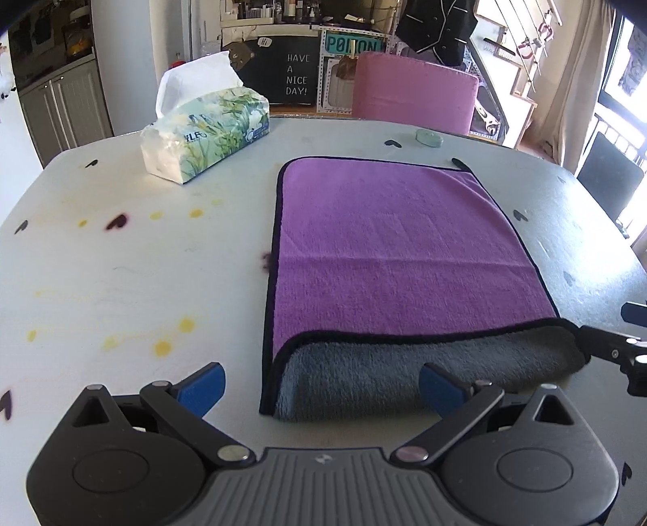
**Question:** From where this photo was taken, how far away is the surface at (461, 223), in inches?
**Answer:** The camera is 12.4 in from the surface at (461, 223).

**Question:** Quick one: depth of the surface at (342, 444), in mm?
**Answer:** That's 177 mm.

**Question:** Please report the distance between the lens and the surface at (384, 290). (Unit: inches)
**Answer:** It's about 9.8 in away.

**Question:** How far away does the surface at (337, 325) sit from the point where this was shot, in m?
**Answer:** Somewhere near 0.224 m.

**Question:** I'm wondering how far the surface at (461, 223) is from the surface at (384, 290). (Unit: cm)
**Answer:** Straight line: 14.8 cm.

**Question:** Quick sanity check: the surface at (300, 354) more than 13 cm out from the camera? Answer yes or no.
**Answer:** yes

